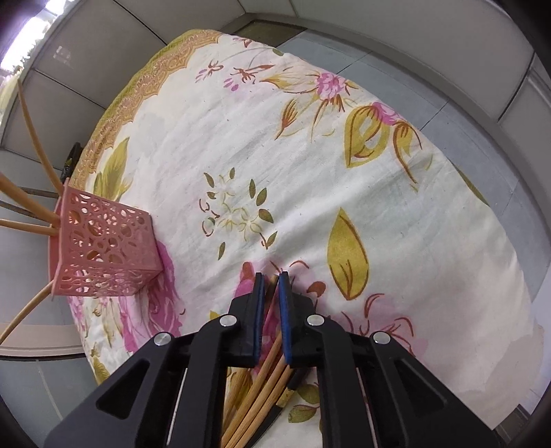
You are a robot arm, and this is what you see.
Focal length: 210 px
How far off is the spot at pixel 194,226 from whoever took this picture, in m?
0.168
How far off is the spot at pixel 357,129 from whoever took this picture, in m?
0.127
How far off is the spot at pixel 251,408 from whoever took this picture, in m?
0.115
